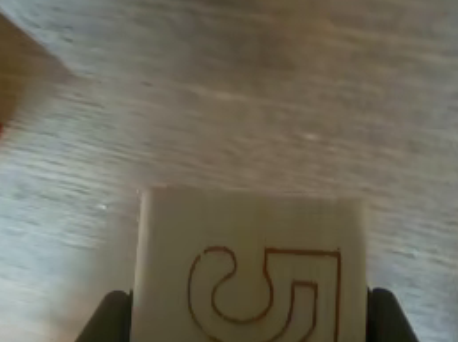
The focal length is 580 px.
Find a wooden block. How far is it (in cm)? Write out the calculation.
Pixel: (249, 291)
Edge pixels: (133, 306), (365, 320)
Size in the image = √((365 − 133)² + (320 − 306)²) = 232 px
Physical size ≈ 2.9 cm
Distance = focal length × physical size ÷ size in the image = 580 × 2.9 ÷ 232 = 7.2 cm
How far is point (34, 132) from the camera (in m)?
0.148
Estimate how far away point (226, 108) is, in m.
0.127
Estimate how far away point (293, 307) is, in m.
0.071
